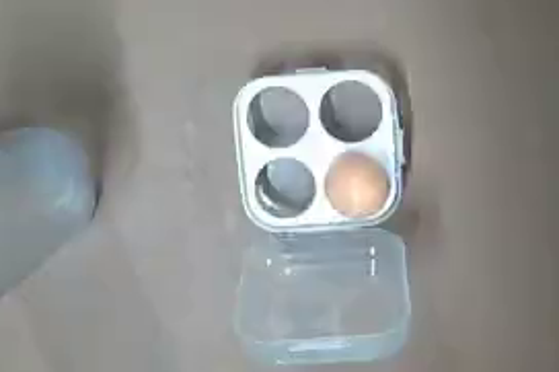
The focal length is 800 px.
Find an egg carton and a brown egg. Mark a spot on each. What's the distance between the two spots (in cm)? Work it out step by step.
Egg carton: pixel (301, 118), depth: about 52.4 cm
Brown egg: pixel (356, 177), depth: about 50.7 cm
Difference in the image plane: about 5.3 cm
Depth difference = 52.4 - 50.7 = 1.7 cm
Total distance = sqrt(difference in the image plane^2 + depth difference^2) = sqrt(5.3^2 + 1.7^2) = 5.6 cm
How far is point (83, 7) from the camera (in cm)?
52.9
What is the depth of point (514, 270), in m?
0.560
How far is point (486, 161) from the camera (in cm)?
54.1
